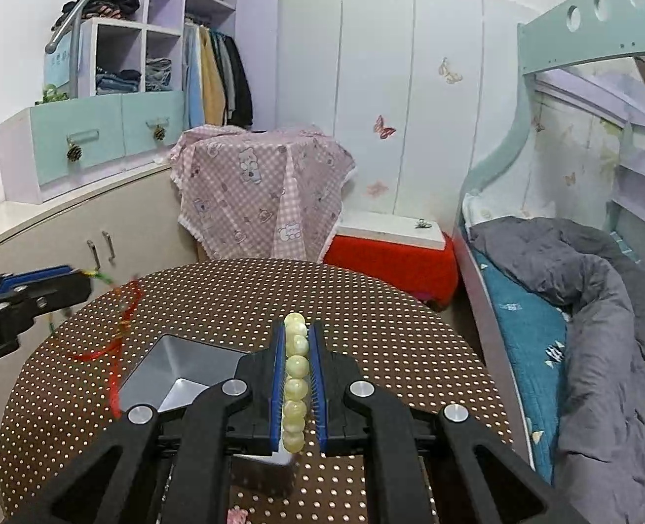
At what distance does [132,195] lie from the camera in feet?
2.767

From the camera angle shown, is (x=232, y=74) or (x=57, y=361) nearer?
(x=57, y=361)

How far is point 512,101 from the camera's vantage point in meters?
1.254

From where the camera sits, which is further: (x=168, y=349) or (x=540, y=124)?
(x=540, y=124)

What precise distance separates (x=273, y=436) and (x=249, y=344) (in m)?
0.291

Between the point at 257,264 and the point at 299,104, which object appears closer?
the point at 257,264

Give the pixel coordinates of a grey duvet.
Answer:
(591, 302)

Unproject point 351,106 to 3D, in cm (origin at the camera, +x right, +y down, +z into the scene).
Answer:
(16.9, -83.4, 149.0)

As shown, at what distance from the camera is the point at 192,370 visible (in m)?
0.262

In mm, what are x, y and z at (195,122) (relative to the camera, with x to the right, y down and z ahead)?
(-532, -598, 1126)

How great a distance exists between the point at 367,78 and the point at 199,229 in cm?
115.2

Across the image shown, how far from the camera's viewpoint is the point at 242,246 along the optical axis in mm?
1142

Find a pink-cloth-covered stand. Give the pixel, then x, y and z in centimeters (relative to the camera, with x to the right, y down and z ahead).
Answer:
(261, 189), at (-21.1, -25.6, 103.8)

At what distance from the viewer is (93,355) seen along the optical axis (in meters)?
0.275

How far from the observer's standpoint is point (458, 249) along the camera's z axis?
1516 mm

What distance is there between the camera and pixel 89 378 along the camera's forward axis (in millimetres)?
246

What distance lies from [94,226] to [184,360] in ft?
2.395

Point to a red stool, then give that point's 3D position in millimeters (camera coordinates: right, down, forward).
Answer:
(390,258), at (333, -15, 1468)

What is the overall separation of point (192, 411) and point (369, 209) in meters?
1.733

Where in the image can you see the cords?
[122,328]

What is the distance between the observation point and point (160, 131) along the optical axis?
0.982 m

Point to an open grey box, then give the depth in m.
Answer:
[178, 366], 0.263 m
